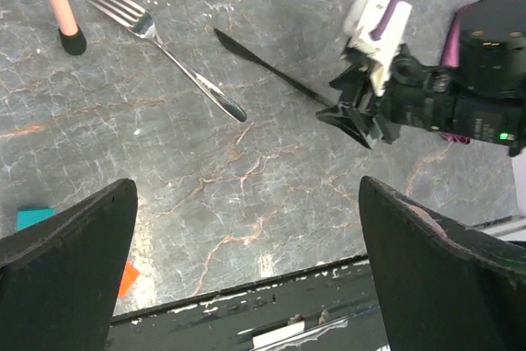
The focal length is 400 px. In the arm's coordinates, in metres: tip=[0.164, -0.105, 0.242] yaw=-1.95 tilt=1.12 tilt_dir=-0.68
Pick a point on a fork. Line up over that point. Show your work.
Fork: at (121, 9)
Where the gripper would land: (104, 195)
Gap right in the image ~ 0.006 m
Gap up in the image ~ 0.174 m
Image right, in the arm's axes = (cos(yaw), sin(yaw)) = (cos(-1.95), sin(-1.95)) = (-0.370, -0.929)
Image up, in the arm's axes = (-sin(yaw), cos(yaw)) = (0.929, -0.370)
Move = gap right * image right + gap up * image up = 0.006 * (-0.370, -0.929) + 0.174 * (0.929, -0.370) = (0.159, -0.070) m
Target = tip + move = (0.164, -0.105) + (0.159, -0.070) = (0.323, -0.175) m
Distance to move = sqrt(0.159**2 + (-0.070)**2) = 0.174 m
Lined up before moving (within 0.02 m)? 0.174 >= 0.02, so no
